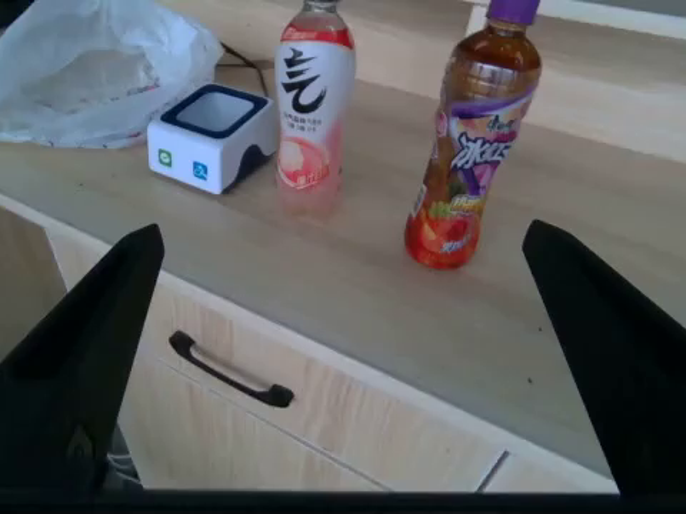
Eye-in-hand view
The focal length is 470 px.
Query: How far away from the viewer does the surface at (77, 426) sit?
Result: Roughly 7.4 centimeters.
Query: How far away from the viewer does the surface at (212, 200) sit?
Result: Roughly 47.2 centimeters.
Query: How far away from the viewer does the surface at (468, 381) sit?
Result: Roughly 34.0 centimeters.
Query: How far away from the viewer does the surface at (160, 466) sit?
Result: Roughly 77.4 centimeters.
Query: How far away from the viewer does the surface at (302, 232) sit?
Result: Roughly 44.8 centimeters.
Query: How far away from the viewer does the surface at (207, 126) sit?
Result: Roughly 46.9 centimeters.
